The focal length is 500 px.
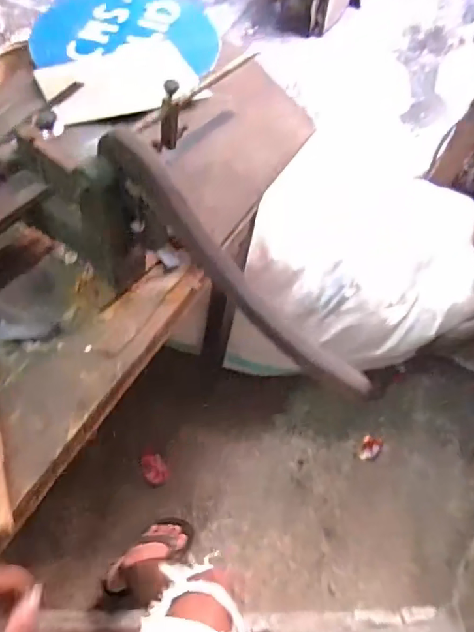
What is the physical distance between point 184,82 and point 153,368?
0.733 meters

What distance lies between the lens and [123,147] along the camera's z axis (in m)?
0.592

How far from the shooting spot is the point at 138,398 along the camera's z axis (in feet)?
4.576

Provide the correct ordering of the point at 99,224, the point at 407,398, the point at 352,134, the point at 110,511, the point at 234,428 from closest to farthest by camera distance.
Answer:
the point at 99,224, the point at 110,511, the point at 234,428, the point at 407,398, the point at 352,134

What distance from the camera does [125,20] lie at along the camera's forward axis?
46.09 inches

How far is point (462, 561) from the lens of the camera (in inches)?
54.47

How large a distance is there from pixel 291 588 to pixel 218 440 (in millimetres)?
440

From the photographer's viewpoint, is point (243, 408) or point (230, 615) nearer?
point (230, 615)

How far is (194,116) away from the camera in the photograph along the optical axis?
1051 mm

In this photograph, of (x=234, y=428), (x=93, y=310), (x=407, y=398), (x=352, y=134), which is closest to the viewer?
(x=93, y=310)

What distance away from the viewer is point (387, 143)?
2225mm

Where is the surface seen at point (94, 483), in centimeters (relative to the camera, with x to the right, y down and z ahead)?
(-37.7, 44.6, 127.2)

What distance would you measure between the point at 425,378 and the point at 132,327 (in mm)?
1258

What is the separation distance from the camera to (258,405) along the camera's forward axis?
4.985 ft

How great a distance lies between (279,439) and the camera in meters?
1.503

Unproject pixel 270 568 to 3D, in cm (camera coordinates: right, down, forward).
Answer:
(8.9, 67.6, 130.6)

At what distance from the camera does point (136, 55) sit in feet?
3.585

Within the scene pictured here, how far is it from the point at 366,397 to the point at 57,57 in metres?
1.244

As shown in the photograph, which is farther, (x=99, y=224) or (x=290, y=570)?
(x=290, y=570)

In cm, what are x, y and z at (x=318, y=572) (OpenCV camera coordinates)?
(21.6, 68.8, 132.1)

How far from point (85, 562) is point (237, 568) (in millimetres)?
402

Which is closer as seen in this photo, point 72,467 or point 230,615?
point 230,615

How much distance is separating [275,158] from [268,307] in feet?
1.238
